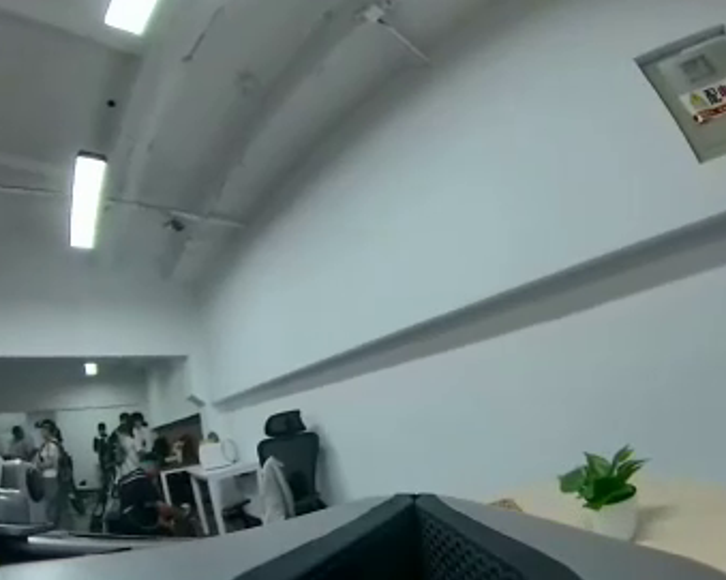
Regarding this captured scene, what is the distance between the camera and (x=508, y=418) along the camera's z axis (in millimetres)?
1292

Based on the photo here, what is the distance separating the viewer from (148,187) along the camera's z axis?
284.8 centimetres

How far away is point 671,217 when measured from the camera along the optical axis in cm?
82.1

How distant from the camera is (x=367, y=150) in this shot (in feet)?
6.688

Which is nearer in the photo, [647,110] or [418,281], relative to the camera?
[647,110]

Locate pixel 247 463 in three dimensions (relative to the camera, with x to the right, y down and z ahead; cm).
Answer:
(-121.6, 169.5, 296.4)

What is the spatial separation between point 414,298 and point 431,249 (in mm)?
262

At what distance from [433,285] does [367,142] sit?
111.8 centimetres

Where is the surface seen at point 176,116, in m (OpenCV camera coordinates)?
(-1.429, -1.315, 2.255)

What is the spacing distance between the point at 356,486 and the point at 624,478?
1900 mm

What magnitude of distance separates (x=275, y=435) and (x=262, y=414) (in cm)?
73.5

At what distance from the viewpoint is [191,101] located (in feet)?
7.126

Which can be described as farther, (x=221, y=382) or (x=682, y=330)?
(x=221, y=382)

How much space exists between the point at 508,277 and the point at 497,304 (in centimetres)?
20.9

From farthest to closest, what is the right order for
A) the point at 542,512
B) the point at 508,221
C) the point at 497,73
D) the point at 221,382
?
the point at 221,382
the point at 497,73
the point at 508,221
the point at 542,512

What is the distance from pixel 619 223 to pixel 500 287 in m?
0.542

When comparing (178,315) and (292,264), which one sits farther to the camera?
(178,315)

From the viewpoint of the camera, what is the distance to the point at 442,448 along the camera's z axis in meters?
1.522

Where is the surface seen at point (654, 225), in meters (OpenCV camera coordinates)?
(1.005, -0.263, 0.863)

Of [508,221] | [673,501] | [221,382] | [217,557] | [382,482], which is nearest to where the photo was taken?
[217,557]

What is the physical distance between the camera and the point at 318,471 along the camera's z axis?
226.5cm

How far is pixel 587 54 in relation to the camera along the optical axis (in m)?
1.093

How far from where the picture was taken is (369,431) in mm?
1914
